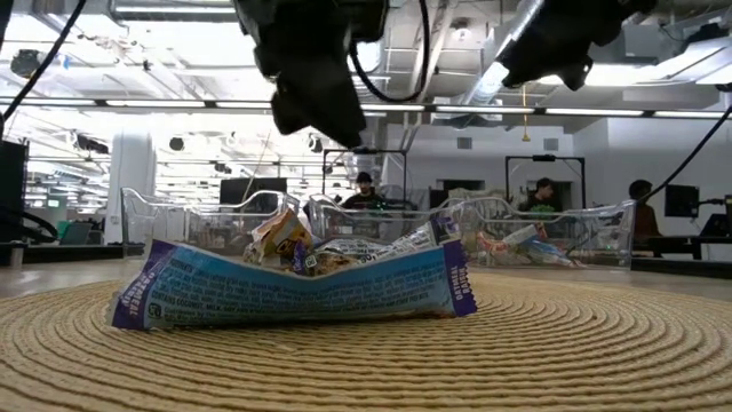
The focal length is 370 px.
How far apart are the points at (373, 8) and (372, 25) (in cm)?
1.7
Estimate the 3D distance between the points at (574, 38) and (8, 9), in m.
0.556
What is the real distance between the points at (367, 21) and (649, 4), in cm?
25.6
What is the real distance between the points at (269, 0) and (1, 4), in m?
0.372
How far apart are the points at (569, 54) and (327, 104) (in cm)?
25.3
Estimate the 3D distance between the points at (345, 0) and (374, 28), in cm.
3.9
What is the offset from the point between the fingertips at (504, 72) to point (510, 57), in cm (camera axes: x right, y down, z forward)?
-0.1, -0.7, -1.7
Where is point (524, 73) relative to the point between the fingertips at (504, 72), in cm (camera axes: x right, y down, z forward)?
2.2, -0.2, 0.8
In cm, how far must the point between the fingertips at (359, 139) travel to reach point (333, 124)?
2.8
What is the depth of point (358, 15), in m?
0.295
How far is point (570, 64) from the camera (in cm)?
34.9
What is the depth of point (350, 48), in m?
0.337
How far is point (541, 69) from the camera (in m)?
0.353
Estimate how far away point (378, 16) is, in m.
0.299
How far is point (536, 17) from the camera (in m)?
0.319
